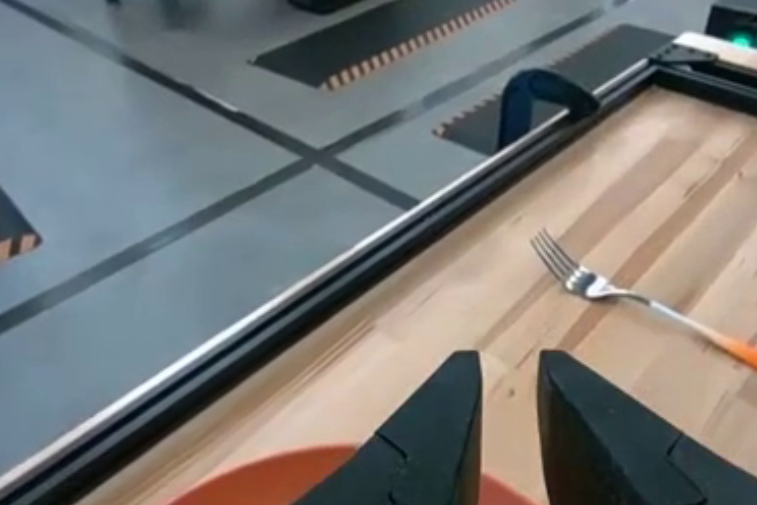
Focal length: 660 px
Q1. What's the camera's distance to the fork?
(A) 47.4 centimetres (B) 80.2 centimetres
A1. A

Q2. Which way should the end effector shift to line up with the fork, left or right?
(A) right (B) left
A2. A

